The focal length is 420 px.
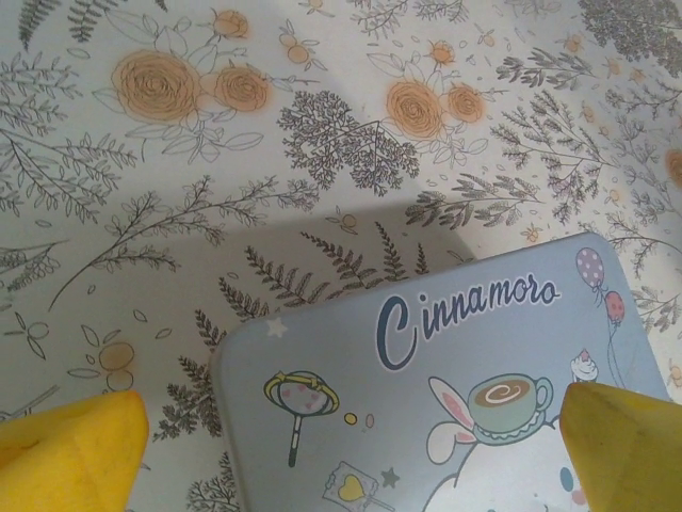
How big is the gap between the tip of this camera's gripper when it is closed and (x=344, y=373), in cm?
3.1

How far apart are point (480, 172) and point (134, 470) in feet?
0.80

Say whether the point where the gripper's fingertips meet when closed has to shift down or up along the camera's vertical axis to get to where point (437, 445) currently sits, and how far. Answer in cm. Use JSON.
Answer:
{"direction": "down", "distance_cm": 2.5}

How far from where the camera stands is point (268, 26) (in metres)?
0.23

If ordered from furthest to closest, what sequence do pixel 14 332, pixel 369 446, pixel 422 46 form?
pixel 422 46 → pixel 14 332 → pixel 369 446

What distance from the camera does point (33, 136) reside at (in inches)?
7.01

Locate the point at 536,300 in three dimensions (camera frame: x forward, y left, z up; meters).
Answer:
(0.158, -0.073, -0.017)

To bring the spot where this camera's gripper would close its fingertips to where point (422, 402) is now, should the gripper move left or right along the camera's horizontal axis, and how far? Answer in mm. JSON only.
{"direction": "right", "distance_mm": 23}

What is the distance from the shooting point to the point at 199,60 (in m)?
0.21

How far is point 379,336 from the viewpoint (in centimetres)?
13.2

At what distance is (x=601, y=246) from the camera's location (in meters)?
0.18

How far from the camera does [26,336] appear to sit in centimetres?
16.0

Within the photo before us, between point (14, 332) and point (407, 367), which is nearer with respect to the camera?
point (407, 367)

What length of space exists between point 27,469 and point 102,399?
0.078 feet

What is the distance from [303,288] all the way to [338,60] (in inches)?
5.52

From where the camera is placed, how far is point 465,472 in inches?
5.19

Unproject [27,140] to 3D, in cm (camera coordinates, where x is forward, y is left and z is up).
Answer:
(17.7, 13.7, 5.0)

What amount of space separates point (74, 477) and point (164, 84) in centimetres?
18.6

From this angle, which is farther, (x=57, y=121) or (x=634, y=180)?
(x=634, y=180)

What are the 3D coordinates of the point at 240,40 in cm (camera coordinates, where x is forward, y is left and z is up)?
(22.6, 5.7, 11.9)

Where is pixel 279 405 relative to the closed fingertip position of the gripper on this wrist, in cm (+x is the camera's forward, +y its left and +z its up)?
(2.3, 2.0, -0.7)

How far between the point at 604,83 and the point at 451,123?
0.17 meters

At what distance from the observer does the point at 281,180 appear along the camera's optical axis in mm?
215

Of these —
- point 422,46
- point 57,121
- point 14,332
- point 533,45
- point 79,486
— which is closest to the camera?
point 79,486

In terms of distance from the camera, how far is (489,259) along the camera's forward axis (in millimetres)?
155

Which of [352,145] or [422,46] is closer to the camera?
[352,145]

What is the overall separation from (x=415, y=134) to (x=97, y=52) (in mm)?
173
